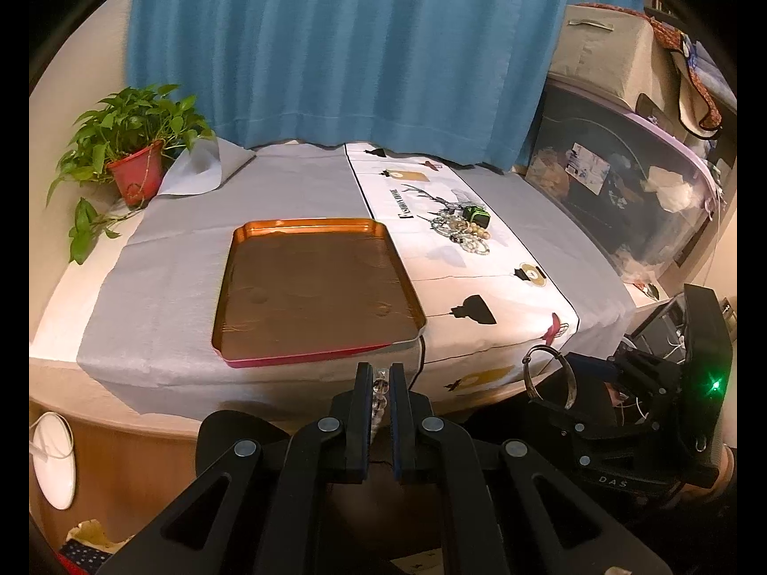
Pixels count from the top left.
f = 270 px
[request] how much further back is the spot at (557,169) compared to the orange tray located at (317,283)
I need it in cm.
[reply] 33.8
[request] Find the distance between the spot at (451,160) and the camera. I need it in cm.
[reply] 74.6
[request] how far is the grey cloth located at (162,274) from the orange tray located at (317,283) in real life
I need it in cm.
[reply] 25.8
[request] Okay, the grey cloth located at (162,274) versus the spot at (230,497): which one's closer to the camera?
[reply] spot at (230,497)
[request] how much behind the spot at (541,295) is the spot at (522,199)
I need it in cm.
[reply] 29.1
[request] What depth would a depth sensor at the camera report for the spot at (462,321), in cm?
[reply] 35.5
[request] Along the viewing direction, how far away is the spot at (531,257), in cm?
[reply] 50.4
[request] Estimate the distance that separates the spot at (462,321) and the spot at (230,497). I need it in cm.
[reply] 34.4
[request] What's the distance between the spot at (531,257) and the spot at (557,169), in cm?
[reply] 48.7
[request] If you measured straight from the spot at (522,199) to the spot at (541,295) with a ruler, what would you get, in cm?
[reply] 44.6
